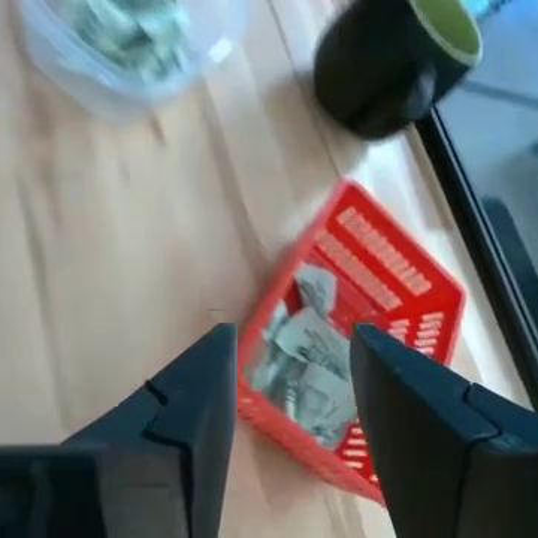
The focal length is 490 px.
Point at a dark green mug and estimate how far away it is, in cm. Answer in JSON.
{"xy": [396, 54], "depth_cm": 32.8}
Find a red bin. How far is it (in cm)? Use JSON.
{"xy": [381, 275], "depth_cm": 32.5}
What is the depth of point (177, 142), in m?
0.305
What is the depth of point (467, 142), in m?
2.361
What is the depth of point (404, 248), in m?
0.306
